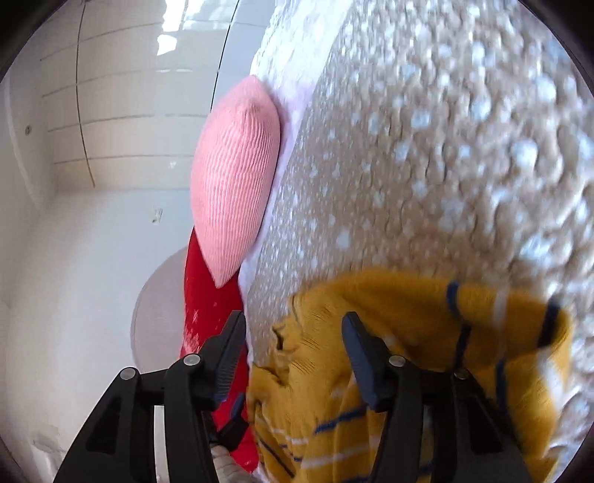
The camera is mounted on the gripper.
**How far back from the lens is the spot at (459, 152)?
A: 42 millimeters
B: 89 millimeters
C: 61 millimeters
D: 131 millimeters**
B

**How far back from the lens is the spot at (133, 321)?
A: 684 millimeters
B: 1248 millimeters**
B

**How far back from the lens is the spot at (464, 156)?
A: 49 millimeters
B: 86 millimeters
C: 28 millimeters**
B

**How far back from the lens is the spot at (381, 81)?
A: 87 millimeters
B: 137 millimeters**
B

